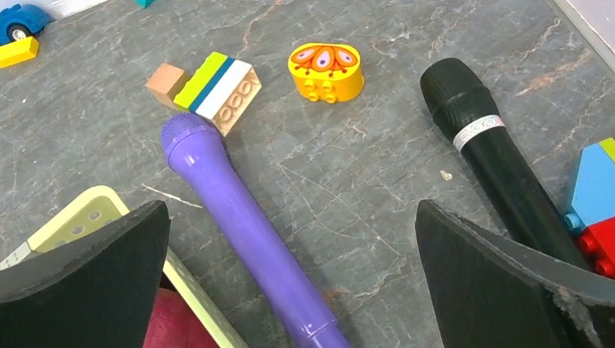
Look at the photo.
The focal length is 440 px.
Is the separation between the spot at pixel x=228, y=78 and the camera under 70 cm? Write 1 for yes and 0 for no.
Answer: 1
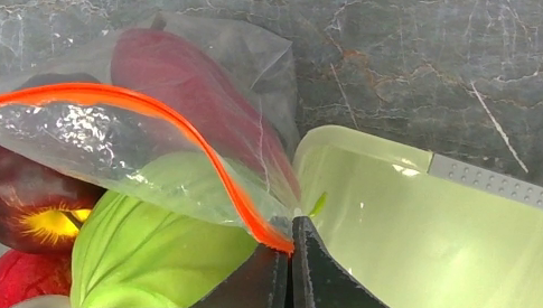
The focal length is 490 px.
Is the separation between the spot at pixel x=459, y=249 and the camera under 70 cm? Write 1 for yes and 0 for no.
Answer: 1
